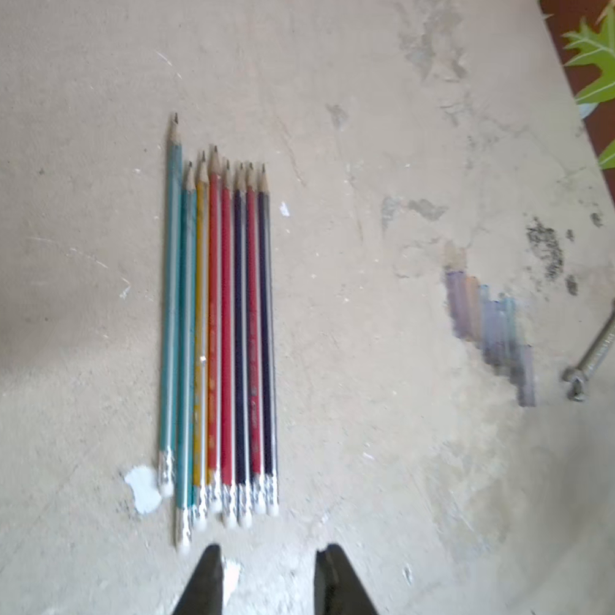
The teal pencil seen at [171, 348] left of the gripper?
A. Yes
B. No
A
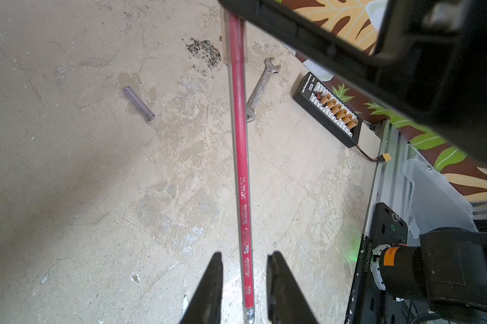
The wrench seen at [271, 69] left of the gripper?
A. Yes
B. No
B
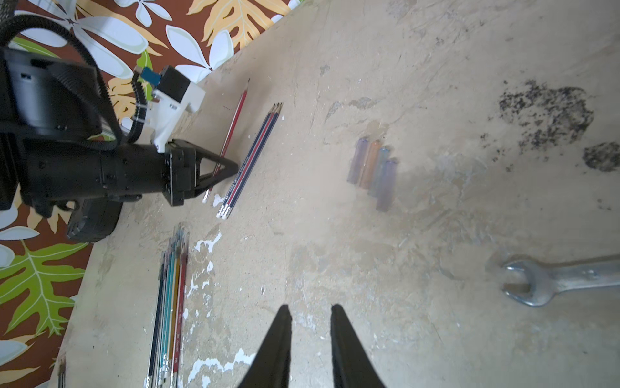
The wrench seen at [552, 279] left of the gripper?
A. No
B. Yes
A
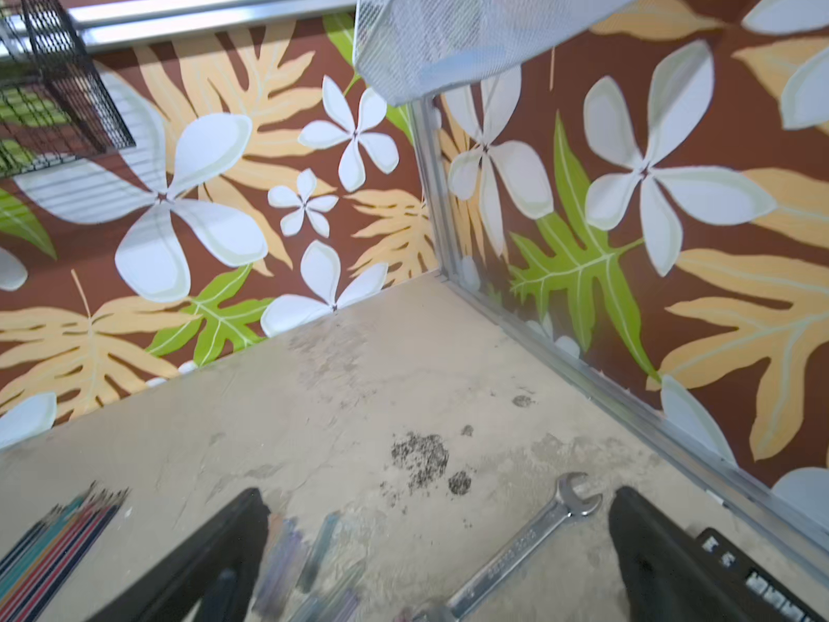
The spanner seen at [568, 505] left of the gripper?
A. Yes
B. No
B
